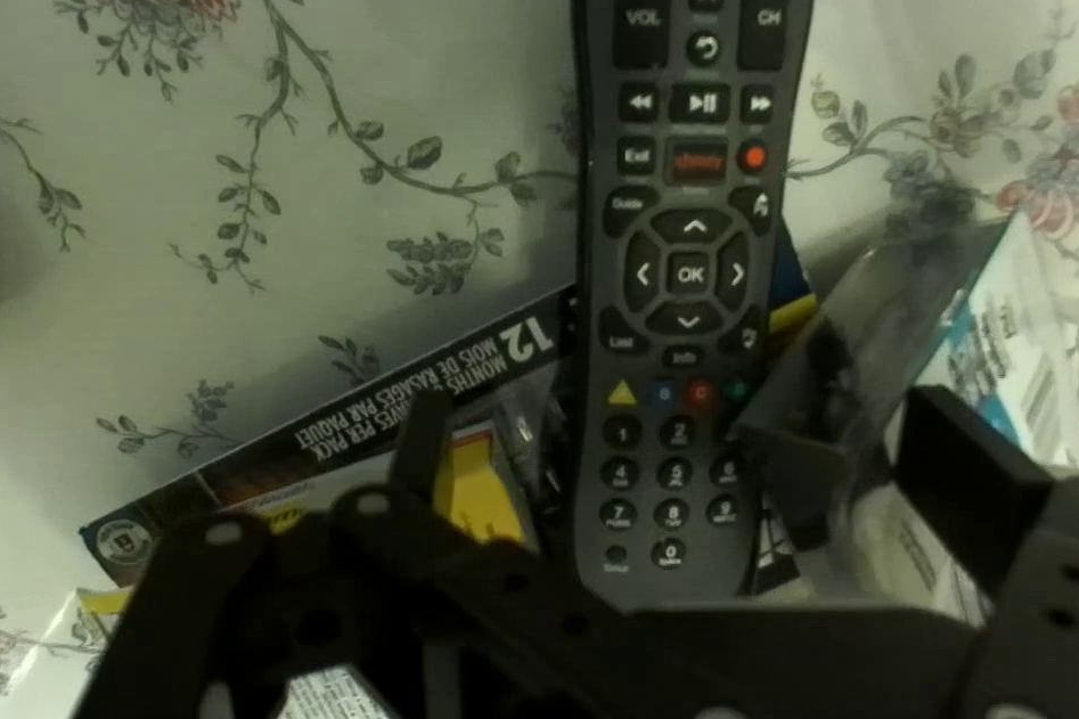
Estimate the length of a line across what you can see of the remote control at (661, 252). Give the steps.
True span ≈ 4.4 cm
Edge pixels: (579, 252), (773, 253)
Span in the image = √((773 − 579)² + (253 − 252)²) = 194 px
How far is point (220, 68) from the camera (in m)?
0.200
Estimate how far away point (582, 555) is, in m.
0.208
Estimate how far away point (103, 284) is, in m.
0.218
